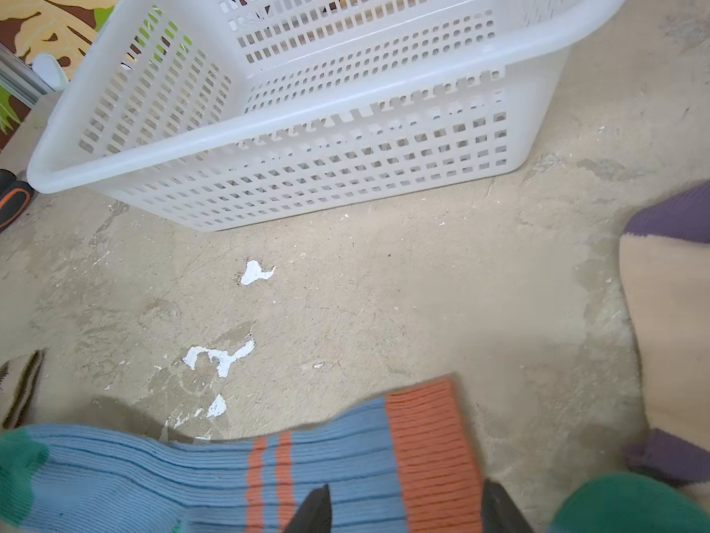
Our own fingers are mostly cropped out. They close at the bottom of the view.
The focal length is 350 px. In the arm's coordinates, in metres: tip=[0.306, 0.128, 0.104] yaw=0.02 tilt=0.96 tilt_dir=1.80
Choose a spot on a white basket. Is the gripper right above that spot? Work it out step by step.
White basket: at (251, 150)
Where the gripper would land: (455, 503)
Offset right in the picture ~ -0.089 m
Offset up in the picture ~ 0.162 m
Picture right, in the arm's axes = (cos(yaw), sin(yaw)) = (cos(0.02), sin(0.02)) = (1.000, 0.020)
Picture up, in the arm's axes = (-sin(yaw), cos(yaw)) = (-0.020, 1.000)
Move = offset right * picture right + offset up * picture up = -0.089 * (1.000, 0.020) + 0.162 * (-0.020, 1.000) = (-0.092, 0.160) m
Target = tip + move = (0.306, 0.128) + (-0.092, 0.160) = (0.214, 0.288) m
Length of the move = sqrt((-0.092)**2 + 0.160**2) = 0.185 m
Lined up (within 0.02 m)? 0.185 >= 0.02, so no
